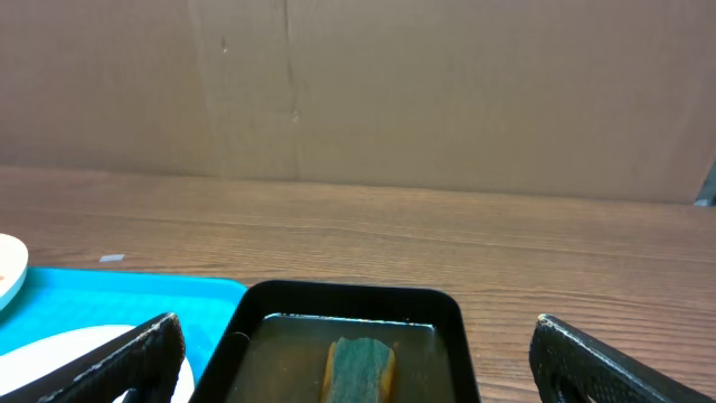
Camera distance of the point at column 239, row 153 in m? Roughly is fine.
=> 0.64 metres, roughly.
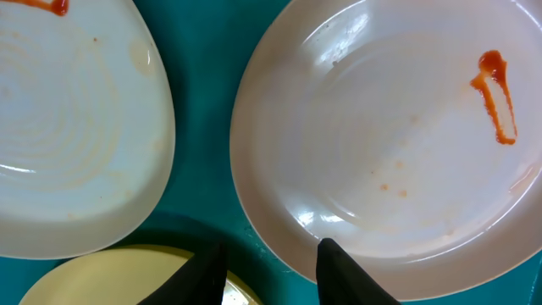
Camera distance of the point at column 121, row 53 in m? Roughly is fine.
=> 0.14 metres, roughly.
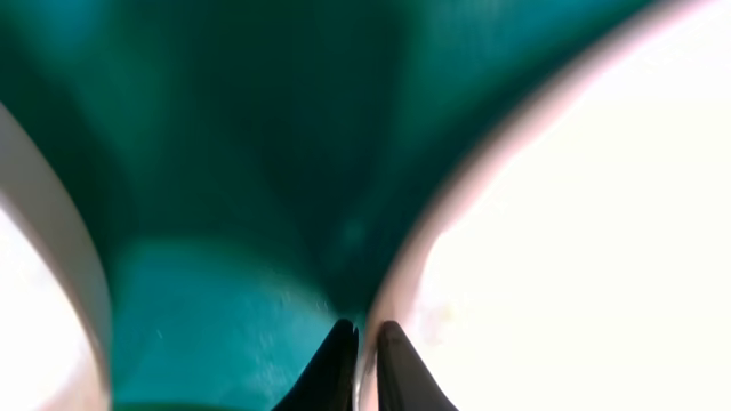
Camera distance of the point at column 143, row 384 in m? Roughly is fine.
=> 0.11 metres, roughly.
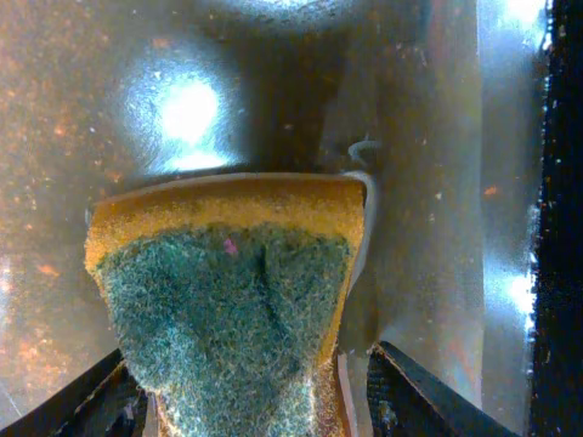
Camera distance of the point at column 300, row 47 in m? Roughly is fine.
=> 0.08 metres, roughly.
